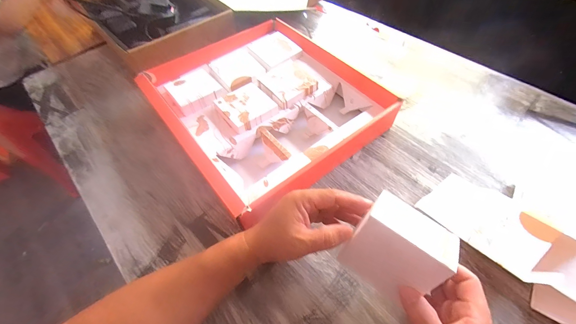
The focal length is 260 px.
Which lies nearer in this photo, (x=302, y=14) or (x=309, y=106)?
(x=309, y=106)

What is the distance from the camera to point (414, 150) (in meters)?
0.462

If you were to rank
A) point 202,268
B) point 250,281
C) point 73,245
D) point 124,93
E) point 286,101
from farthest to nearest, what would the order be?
point 73,245 > point 124,93 > point 286,101 > point 250,281 > point 202,268

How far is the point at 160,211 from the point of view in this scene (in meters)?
0.416

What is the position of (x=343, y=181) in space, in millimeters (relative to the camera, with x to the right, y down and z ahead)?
(94, 32, 436)

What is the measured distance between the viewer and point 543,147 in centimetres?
46.3

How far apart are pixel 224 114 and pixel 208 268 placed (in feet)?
0.872

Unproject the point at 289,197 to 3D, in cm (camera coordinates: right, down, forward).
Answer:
(0.2, 4.1, 29.7)

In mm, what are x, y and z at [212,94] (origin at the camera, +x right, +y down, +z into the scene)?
(-142, -127, 488)

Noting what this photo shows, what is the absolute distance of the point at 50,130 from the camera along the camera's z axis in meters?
0.523

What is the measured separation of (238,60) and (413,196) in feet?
1.403

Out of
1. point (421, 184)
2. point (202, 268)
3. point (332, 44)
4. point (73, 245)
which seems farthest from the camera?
point (73, 245)

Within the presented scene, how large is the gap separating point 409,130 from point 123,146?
575 millimetres

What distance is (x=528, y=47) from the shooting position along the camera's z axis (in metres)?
0.976

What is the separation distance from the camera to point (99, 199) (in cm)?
44.2

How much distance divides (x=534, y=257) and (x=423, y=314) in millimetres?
174

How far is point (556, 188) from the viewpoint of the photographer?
409 mm

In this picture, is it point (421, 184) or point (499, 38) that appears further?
point (499, 38)

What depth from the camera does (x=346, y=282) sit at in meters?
0.345

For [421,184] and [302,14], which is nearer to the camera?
[421,184]

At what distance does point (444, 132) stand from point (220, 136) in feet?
1.353

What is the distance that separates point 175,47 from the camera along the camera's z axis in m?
0.596

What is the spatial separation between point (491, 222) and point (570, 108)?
0.377 m
